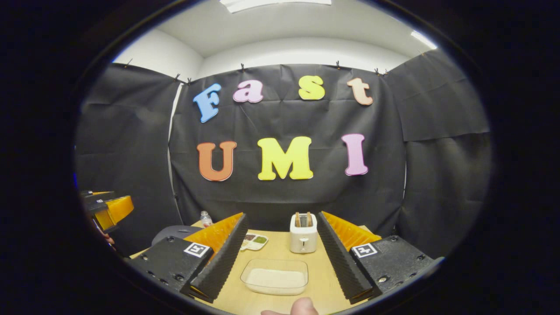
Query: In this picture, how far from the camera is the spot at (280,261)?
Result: around 474 millimetres
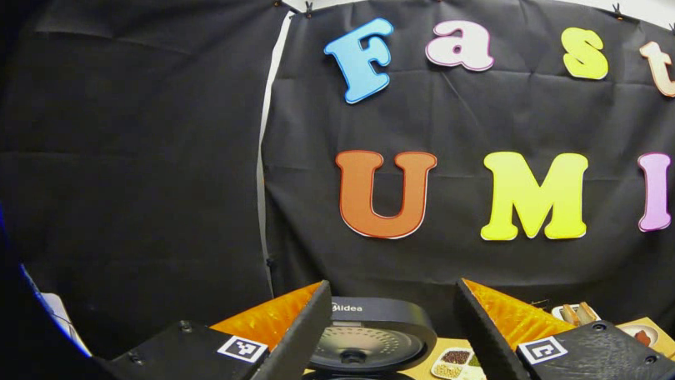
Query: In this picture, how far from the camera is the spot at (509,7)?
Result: around 588 millimetres
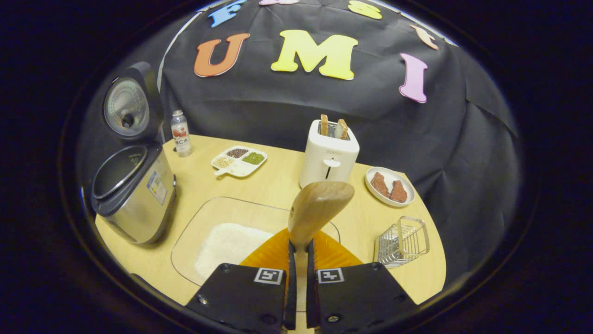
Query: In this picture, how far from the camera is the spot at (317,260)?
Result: around 83 millimetres
